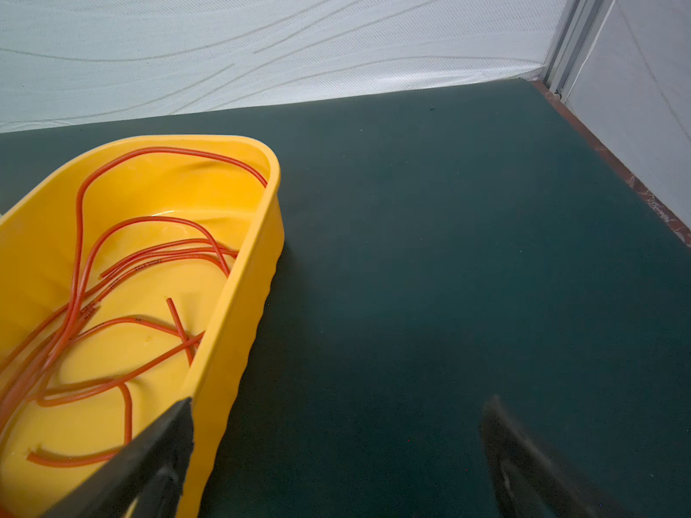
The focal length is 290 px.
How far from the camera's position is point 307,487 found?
0.459 feet

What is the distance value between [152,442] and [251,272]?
89mm

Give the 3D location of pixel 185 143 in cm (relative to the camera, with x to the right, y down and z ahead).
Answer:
(-11.7, -7.9, 20.7)

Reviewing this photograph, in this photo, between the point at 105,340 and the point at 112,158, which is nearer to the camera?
the point at 105,340

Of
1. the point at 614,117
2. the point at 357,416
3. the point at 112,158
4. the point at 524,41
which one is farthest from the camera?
the point at 524,41

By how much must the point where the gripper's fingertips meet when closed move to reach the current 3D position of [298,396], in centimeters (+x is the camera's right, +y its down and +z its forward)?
(-2.2, 2.4, 6.8)

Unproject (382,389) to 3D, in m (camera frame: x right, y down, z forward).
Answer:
(0.020, 0.067, 0.163)

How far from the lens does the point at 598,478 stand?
136mm

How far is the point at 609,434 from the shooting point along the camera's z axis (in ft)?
0.474

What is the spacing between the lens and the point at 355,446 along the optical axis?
0.148m

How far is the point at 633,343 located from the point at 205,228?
28.1 centimetres

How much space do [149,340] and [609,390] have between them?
26.3cm

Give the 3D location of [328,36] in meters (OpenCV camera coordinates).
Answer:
(-0.021, -0.249, 0.340)

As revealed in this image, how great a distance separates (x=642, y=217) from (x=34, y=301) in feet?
1.377

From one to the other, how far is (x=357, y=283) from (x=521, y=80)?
33.4 cm

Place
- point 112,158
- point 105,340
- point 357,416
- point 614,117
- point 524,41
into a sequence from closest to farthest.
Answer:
point 357,416 → point 105,340 → point 112,158 → point 614,117 → point 524,41

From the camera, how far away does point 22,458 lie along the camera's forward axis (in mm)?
151

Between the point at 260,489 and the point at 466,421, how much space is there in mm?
105

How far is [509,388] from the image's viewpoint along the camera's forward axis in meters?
0.159

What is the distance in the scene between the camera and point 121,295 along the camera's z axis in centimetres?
20.6

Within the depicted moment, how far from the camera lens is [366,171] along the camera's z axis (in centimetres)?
27.3

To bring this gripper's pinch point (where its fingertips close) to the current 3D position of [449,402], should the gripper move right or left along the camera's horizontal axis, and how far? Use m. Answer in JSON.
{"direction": "right", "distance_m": 0.058}

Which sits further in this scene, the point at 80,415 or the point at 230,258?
the point at 230,258

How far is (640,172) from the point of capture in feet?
0.944

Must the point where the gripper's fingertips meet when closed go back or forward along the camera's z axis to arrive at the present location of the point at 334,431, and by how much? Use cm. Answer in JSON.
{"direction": "forward", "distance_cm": 5.7}

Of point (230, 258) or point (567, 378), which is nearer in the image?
point (567, 378)

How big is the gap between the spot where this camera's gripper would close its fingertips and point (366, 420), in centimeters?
6.8
